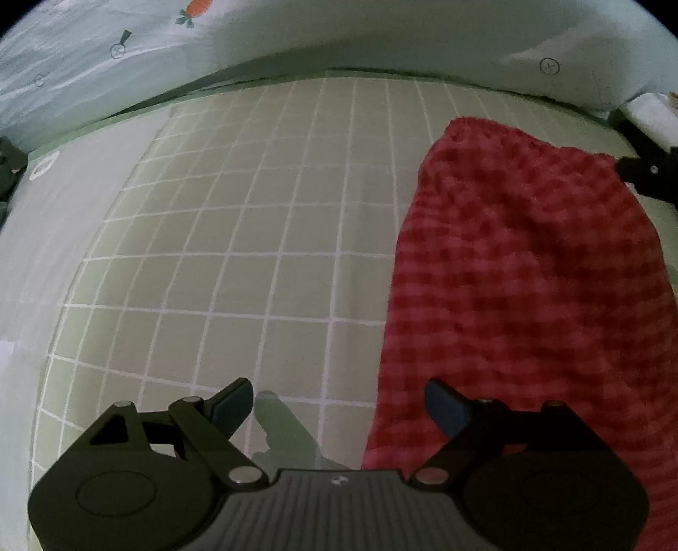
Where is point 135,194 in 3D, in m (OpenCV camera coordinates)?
(-0.204, -0.113, 0.249)

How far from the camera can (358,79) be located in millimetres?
316

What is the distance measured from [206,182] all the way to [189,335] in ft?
0.474

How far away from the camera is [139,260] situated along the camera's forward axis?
8.18 inches

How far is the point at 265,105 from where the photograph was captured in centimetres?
29.9

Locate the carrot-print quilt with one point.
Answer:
[127, 47]

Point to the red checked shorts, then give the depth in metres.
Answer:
(526, 297), 0.146 metres

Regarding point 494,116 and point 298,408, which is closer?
point 298,408

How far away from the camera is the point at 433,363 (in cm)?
14.5

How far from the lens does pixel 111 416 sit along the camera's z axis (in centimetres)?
7.4

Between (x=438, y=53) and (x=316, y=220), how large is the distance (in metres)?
0.294

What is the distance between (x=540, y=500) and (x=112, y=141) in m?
0.537

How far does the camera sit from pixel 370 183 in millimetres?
223

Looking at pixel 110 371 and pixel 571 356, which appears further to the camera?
pixel 110 371

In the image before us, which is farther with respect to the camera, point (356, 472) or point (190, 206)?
point (190, 206)

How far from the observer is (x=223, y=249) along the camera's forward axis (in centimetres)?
20.4

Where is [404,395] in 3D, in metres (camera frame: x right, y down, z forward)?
(0.028, 0.039, 0.138)

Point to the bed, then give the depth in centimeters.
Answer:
(254, 237), 20.6 centimeters

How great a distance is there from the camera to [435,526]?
1.75 inches

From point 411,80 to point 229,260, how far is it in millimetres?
321
